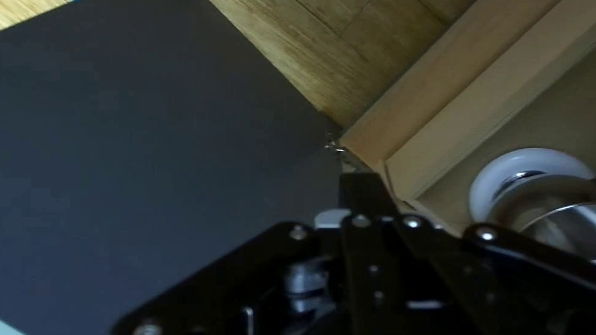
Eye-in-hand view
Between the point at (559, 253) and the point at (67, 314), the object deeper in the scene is the point at (67, 314).
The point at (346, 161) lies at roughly 73.3 centimetres from the camera.
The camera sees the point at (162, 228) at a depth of 31.6 centimetres.
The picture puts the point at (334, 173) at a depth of 72.8 centimetres.
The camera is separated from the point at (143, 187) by 32.5 centimetres.
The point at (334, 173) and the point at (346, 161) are 2.9 centimetres apart.
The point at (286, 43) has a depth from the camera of 86.1 centimetres.
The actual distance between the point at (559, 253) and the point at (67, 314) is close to 21.8 centimetres.
